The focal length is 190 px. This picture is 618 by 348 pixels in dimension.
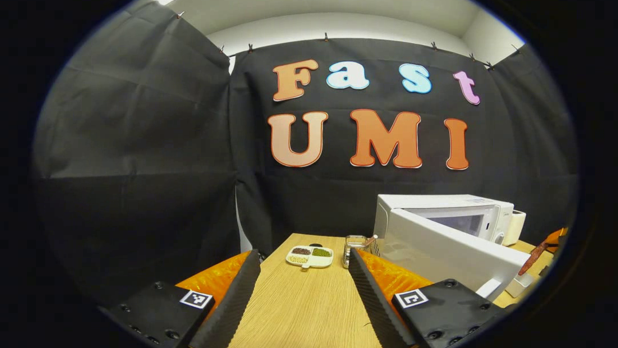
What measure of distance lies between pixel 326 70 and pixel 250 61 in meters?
0.570

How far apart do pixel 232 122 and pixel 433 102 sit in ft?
3.866

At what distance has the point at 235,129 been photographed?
1.020 meters

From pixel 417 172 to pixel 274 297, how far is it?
83.7cm

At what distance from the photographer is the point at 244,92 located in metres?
1.022

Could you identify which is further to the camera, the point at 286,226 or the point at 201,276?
the point at 286,226

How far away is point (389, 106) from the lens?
2.656 ft

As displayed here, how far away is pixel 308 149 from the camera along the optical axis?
2.997 ft

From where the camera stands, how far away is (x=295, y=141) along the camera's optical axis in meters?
0.930

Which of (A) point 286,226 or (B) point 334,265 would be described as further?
(A) point 286,226

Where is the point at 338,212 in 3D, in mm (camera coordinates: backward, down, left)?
(-897, 219, -148)

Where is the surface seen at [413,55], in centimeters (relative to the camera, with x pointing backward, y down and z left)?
(-77.4, -83.8, -66.6)

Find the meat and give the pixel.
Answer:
(534, 258)

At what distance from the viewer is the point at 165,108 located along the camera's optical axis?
1.726 feet

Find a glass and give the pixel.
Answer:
(351, 243)

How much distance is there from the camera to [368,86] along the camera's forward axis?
2.758 feet

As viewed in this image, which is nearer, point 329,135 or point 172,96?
point 172,96

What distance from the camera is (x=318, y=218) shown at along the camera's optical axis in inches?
36.53

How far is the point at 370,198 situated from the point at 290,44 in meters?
1.221

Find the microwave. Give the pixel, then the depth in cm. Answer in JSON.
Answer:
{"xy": [451, 216], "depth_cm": 36.7}

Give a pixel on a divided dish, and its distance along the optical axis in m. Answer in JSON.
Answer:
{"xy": [309, 255], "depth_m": 0.604}

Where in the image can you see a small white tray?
(519, 285)
